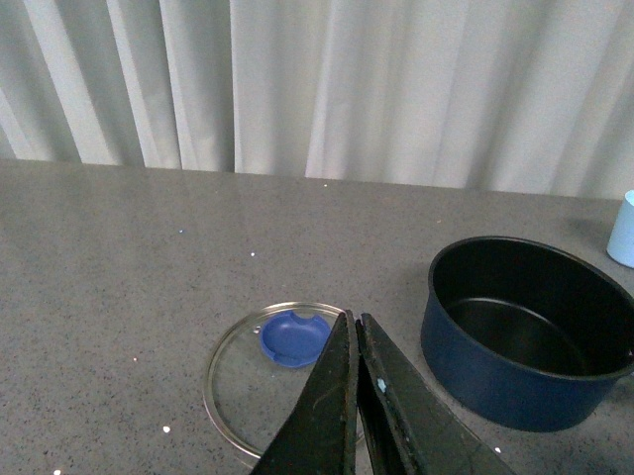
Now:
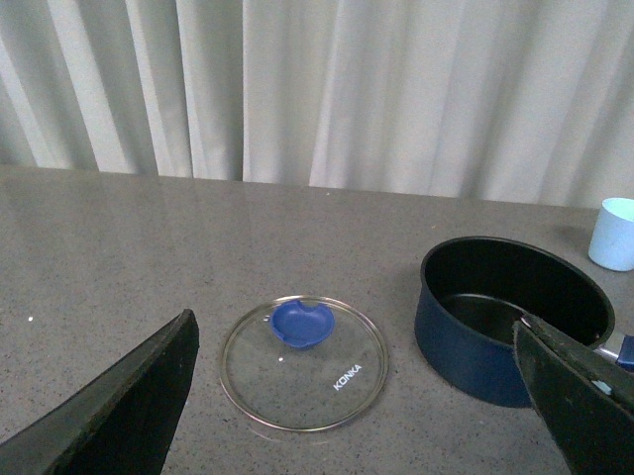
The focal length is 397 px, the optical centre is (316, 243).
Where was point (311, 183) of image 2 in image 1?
[308, 174]
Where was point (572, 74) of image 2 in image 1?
[592, 53]
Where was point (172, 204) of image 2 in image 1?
[159, 198]
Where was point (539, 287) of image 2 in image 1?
[558, 292]
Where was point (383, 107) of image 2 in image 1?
[385, 91]
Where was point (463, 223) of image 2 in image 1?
[470, 216]
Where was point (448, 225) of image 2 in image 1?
[454, 219]
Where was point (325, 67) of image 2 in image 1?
[321, 48]
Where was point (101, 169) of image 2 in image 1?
[83, 160]
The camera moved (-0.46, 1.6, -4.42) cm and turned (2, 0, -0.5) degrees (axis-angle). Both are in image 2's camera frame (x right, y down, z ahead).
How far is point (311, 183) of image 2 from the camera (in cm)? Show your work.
Match in image 1: (308, 174)
Lens distortion: small
Corrected for the turn = (308, 174) rotated by (-2, 0, 0.5) degrees = (309, 188)
Shift in y = 188 - 183 = 5 px, too small to triangulate
Depth by eye ≈ 75.3 cm
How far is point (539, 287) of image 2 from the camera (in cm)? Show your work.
Match in image 1: (558, 292)
Lens distortion: small
Corrected for the turn = (558, 292) rotated by (-2, 0, 0.5) degrees = (559, 308)
Shift in y = 308 - 287 = 21 px
Pixels from centre = 308 - 243 = 65 px
Depth = (focal length * move down - pixels from centre * move ahead) / shift = (397 * 1.6 - 65 * (-4.42)) / 21 = (635.2 - (-287.3)) / 21 = 922.5 / 21 = 43.9 cm
